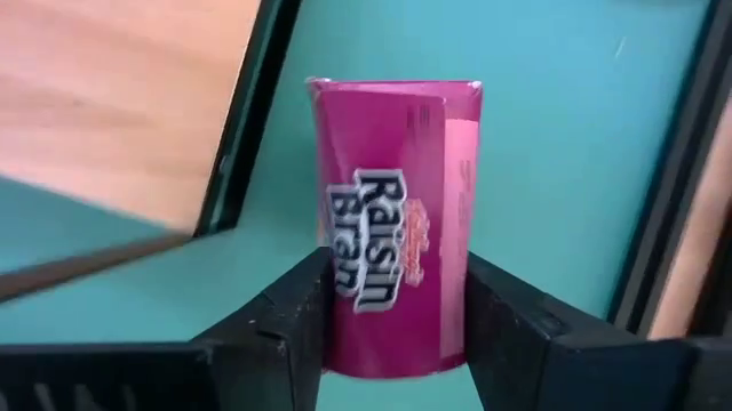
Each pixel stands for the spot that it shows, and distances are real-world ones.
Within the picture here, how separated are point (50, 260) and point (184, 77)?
0.149 metres

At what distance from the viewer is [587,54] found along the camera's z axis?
0.635ft

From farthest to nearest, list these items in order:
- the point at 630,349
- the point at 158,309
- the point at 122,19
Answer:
the point at 158,309
the point at 122,19
the point at 630,349

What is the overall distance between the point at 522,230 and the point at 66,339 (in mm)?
273

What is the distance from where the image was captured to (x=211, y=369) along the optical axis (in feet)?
0.119

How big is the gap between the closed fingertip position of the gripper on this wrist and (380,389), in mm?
136

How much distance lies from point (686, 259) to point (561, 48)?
132 millimetres

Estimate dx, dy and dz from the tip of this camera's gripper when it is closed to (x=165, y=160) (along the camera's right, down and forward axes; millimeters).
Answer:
(-98, -39, 55)

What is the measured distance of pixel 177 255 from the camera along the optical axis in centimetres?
21.3

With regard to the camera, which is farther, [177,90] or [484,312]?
[177,90]

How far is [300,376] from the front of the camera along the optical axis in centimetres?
6.8

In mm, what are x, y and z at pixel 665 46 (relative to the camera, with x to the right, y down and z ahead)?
(157, -84, 191)

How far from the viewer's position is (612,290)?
201 mm

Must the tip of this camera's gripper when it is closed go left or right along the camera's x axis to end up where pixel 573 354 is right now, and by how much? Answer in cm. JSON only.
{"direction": "right", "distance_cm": 2.0}

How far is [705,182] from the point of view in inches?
7.64

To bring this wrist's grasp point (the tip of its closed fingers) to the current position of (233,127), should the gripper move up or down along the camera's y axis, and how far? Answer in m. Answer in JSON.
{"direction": "up", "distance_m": 0.056}

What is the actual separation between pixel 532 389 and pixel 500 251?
147 millimetres

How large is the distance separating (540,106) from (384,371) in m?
0.172

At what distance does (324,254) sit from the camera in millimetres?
99

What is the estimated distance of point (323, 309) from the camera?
83 mm

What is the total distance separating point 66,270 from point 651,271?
32.9 cm

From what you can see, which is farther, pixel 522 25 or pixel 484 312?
pixel 522 25

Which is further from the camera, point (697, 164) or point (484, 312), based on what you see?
point (697, 164)

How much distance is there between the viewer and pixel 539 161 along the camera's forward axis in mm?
199

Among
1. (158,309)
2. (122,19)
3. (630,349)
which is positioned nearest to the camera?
(630,349)

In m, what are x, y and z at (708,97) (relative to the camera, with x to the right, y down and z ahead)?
(0.179, -0.057, 0.190)

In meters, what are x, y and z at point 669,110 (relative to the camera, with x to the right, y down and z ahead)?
(0.162, -0.051, 0.193)
